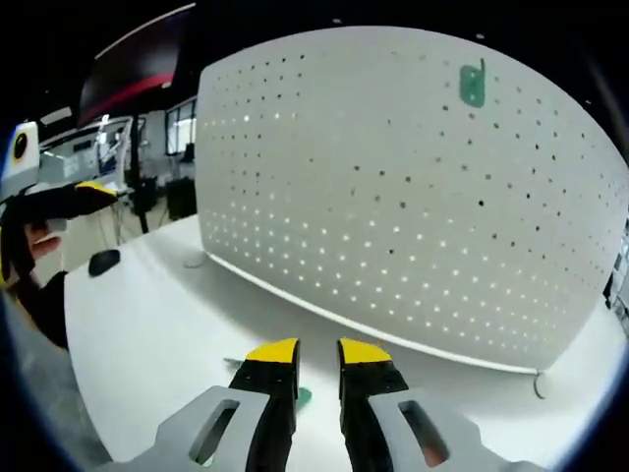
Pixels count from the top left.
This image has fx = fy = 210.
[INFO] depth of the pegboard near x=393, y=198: 18.7 centimetres
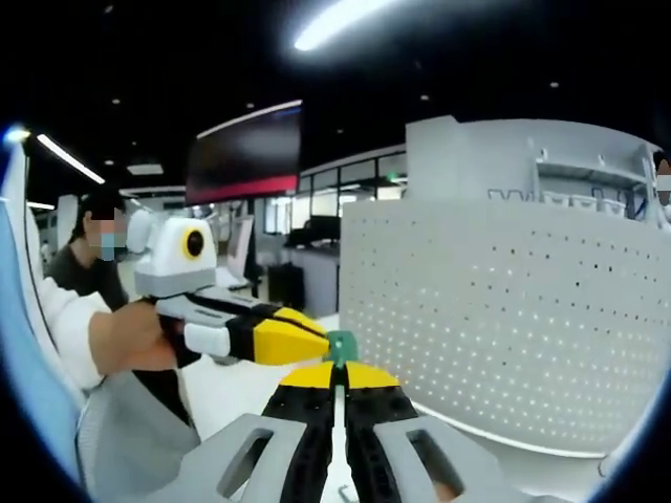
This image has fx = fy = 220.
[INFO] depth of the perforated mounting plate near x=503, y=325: 22.6 centimetres
